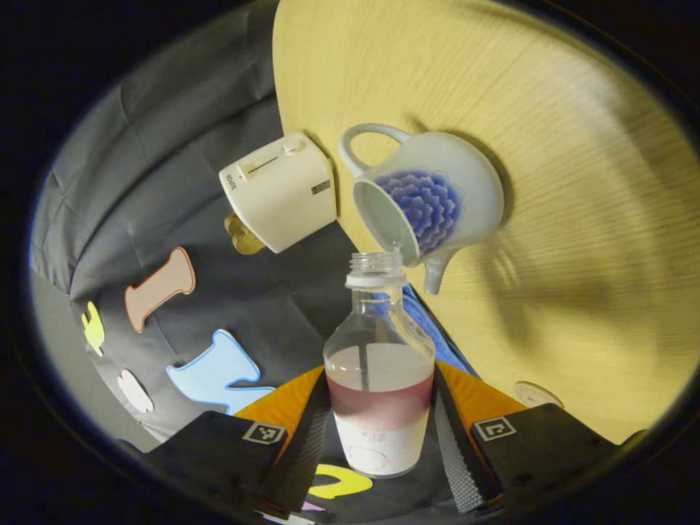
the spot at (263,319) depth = 48.8 cm
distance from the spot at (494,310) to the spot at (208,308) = 57.6 cm
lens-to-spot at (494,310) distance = 19.5 cm
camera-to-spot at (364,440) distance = 9.7 cm
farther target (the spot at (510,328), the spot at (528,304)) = the spot at (510,328)
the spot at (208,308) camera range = 48.5 cm
